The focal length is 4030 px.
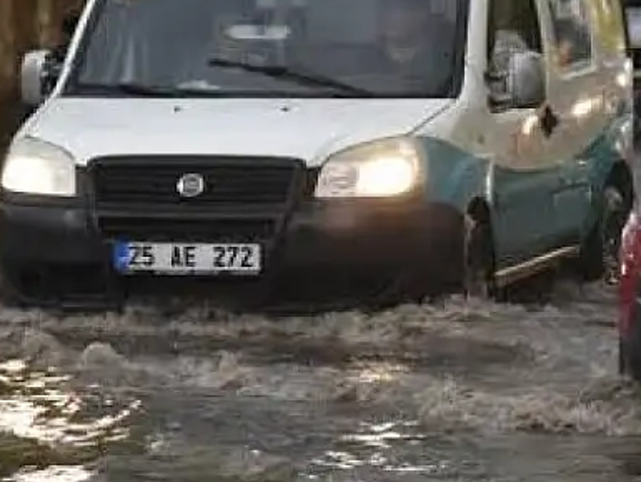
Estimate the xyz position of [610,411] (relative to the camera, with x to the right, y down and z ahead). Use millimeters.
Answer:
(944, 554, 13151)

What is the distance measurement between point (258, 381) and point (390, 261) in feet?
4.37

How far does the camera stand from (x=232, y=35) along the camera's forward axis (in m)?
16.4

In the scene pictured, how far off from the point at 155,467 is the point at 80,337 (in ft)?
10.9

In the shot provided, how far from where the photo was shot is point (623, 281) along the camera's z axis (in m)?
12.8

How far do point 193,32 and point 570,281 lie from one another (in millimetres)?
2332

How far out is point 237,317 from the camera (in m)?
15.5

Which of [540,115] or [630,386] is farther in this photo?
[540,115]

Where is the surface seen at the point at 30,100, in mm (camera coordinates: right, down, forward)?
(-1219, -588, 16980)

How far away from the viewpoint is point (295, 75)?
16.2 metres

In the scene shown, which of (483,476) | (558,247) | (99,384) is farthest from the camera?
(558,247)

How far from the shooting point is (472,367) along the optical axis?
1460 cm

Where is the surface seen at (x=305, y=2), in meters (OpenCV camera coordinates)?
(-0.06, -0.97, 16.50)

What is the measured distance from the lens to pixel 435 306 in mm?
15512

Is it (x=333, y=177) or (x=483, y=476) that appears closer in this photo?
(x=483, y=476)

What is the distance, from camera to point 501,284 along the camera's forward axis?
1626cm

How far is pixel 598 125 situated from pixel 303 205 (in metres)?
2.93

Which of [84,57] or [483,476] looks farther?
[84,57]

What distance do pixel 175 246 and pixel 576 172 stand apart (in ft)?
8.88

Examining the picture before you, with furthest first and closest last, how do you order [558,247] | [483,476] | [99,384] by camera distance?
1. [558,247]
2. [99,384]
3. [483,476]

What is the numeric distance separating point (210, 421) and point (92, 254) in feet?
7.37

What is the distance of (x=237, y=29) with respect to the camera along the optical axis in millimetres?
16430

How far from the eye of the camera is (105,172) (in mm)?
15356
